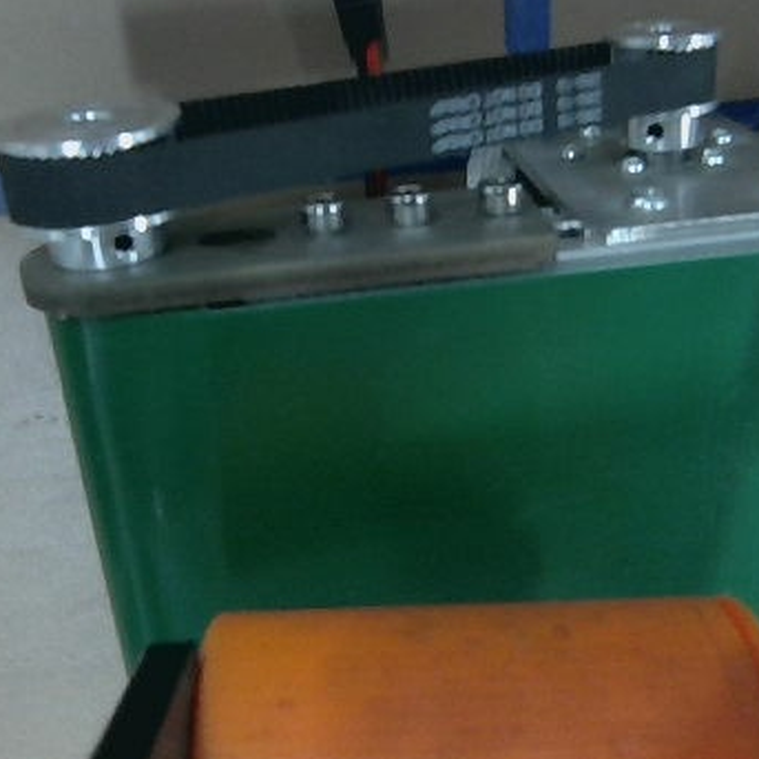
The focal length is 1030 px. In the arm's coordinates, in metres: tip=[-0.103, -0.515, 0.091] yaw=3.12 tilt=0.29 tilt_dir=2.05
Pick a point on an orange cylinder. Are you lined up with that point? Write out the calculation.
Orange cylinder: at (572, 715)
Going straight down, the gripper lands at: (455, 576)
Error right in the image: about 0.007 m
Error up in the image: about 0.012 m, ignoring height (the point only appears below the landing spot because of the viewpoint)
Image right, in the arm's axes = (cos(yaw), sin(yaw)) = (cos(3.12), sin(3.12)) = (-1.000, 0.022)
Image up, in the arm's axes = (-sin(yaw), cos(yaw)) = (-0.022, -1.000)
Move = error right * image right + error up * image up = 0.007 * (-1.000, 0.022) + 0.012 * (-0.022, -1.000) = (-0.007, -0.012) m
Target = tip + move = (-0.103, -0.515) + (-0.007, -0.012) = (-0.110, -0.527) m
Length of the move = sqrt((-0.007)^2 + (-0.012)^2) = 0.014 m
Lined up (within 0.02 m)? 0.014 < 0.02, so yes
